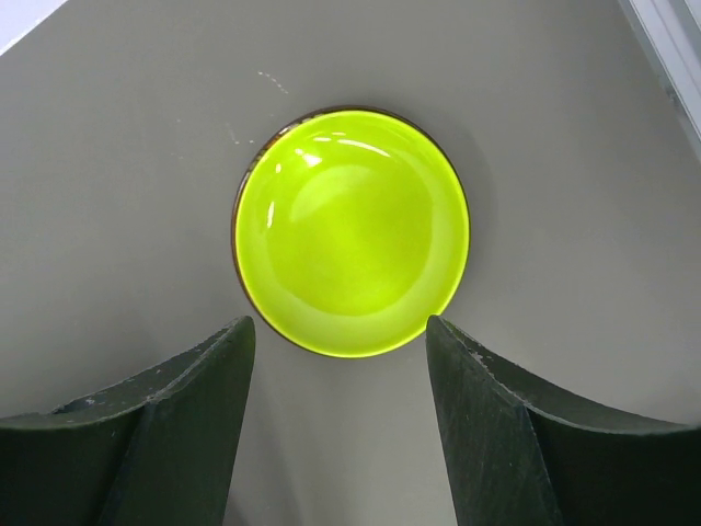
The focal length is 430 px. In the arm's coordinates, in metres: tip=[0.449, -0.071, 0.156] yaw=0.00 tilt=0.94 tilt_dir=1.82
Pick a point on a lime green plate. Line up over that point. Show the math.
Lime green plate: at (352, 229)
Where the gripper would land: (406, 304)
Offset right in the image: about -0.037 m
Offset up in the image: about 0.048 m
Image right, in the arm's axes = (cos(yaw), sin(yaw)) = (cos(0.00), sin(0.00)) = (1.000, 0.000)
Image up, in the arm's axes = (-sin(yaw), cos(yaw)) = (0.000, 1.000)
Move = offset right * image right + offset up * image up = -0.037 * (1.000, 0.000) + 0.048 * (0.000, 1.000) = (-0.037, 0.048) m
Goal = tip + move = (0.449, -0.071) + (-0.037, 0.048) = (0.412, -0.023) m
Distance to move = sqrt((-0.037)^2 + 0.048^2) = 0.061 m
Lined up to begin with (within 0.02 m)? 0.061 >= 0.02, so no
